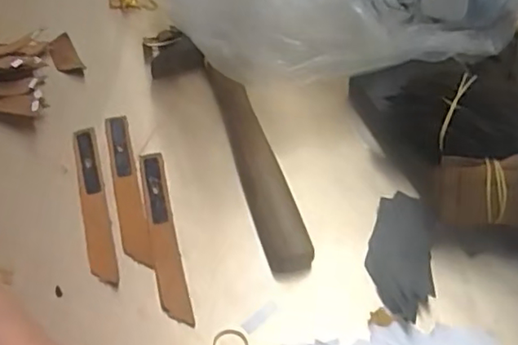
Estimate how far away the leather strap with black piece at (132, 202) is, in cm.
40.4
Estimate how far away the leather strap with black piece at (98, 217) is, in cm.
39.6
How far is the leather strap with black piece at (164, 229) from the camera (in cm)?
37.9
